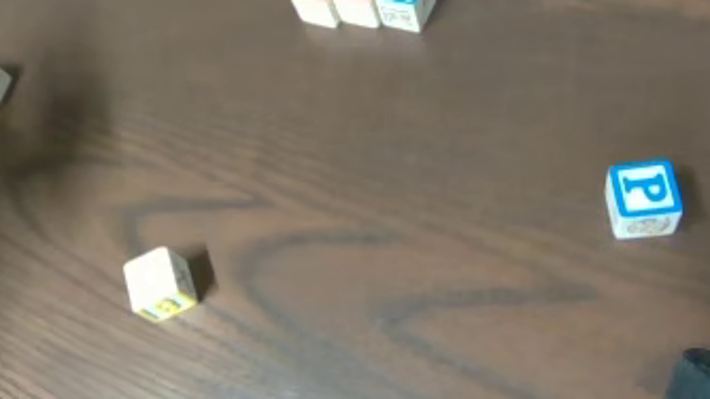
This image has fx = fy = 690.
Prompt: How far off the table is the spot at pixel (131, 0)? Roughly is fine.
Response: Its height is 0 millimeters.

